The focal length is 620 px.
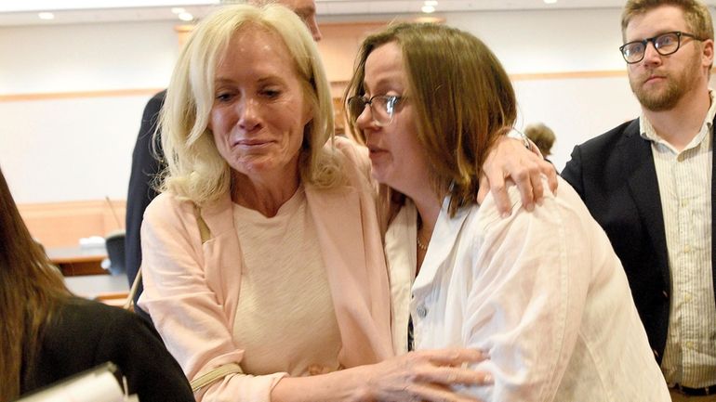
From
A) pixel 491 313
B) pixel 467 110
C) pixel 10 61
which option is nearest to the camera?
pixel 491 313

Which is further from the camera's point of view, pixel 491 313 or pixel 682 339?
pixel 682 339

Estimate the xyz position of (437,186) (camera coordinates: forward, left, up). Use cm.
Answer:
(138, -18, 3)

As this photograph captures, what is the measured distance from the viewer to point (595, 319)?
1.13 m

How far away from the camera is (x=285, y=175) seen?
4.73 feet

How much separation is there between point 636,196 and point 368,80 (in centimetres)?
110

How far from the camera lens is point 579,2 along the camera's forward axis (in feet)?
26.4

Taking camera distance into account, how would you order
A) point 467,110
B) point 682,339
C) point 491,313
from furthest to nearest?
point 682,339 > point 467,110 > point 491,313

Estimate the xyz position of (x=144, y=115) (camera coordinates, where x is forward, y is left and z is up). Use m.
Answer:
(1.75, 0.61, 0.24)

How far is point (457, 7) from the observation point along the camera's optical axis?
7.99m

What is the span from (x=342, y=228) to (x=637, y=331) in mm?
638

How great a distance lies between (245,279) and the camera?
137cm

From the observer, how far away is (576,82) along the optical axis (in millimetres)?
8500

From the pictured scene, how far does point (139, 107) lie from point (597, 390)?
8.36 m

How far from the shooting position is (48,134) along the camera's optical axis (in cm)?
848

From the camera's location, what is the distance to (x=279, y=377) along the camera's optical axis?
127 centimetres

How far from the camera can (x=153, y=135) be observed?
1.62 meters

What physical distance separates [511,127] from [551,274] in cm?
42

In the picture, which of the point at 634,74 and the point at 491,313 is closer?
the point at 491,313

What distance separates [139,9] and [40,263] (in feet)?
24.7

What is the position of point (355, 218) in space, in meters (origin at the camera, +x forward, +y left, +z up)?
(1.42, 0.01, -0.04)

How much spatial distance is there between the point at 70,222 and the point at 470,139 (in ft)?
27.2

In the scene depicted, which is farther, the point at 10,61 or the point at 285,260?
the point at 10,61
